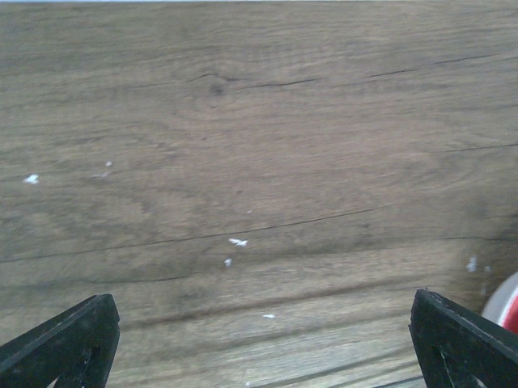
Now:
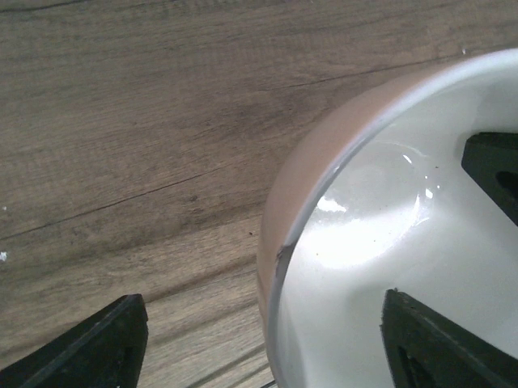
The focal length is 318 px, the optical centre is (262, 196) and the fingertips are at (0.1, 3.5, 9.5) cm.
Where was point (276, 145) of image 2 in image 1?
[430, 195]
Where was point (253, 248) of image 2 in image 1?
[404, 271]
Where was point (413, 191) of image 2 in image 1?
out of view
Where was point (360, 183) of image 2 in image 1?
out of view
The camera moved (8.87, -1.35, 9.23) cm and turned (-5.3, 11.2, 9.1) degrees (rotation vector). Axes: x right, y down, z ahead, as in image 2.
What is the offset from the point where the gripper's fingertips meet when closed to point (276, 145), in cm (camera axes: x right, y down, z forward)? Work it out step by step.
Same point in image 1: (430, 195)
Lens distortion: small
With the camera's turn undone = (430, 195) rotated by (5.3, -11.2, -9.1) degrees = (354, 147)
Parallax in x = 354 - 276 = 78 px
Pixels from centre = 354 - 262 = 92 px
Depth = (focal length × move right - pixels from centre × move ahead) / parallax = (318 × 8.87 - 92 × 9.23) / 78 = (2820.66 - 849.16) / 78 = 1971.5 / 78 = 25.3 cm
Right of the camera = (x - centre x) × depth / focal length = (276 - 262) × 25.3 / 318 = 1.1 cm
Down from the camera = (y - centre y) × depth / focal length = (145 - 196) × 25.3 / 318 = -4.1 cm
Offset = (right, down, depth) - fingertips = (1.1, -4.1, 25.3) - (0.1, 3.5, 9.5) = (1.0, -7.6, 15.8) cm
Between the fingers? no
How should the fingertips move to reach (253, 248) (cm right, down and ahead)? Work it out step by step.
Same point in image 1: (404, 271)
Lens distortion: small
With the camera's turn undone = (404, 271) rotated by (5.3, -11.2, -9.1) degrees = (340, 220)
Parallax in x = 340 - 253 = 87 px
Pixels from centre = 340 - 262 = 78 px
Depth = (focal length × move right - pixels from centre × move ahead) / parallax = (318 × 8.87 - 78 × 9.23) / 87 = (2820.66 - 719.94) / 87 = 2100.72 / 87 = 24.1 cm
Right of the camera = (x - centre x) × depth / focal length = (253 - 262) × 24.1 / 318 = -0.7 cm
Down from the camera = (y - centre y) × depth / focal length = (248 - 196) × 24.1 / 318 = 3.9 cm
Offset = (right, down, depth) - fingertips = (-0.7, 3.9, 24.1) - (0.1, 3.5, 9.5) = (-0.8, 0.4, 14.6) cm
Between the fingers? no
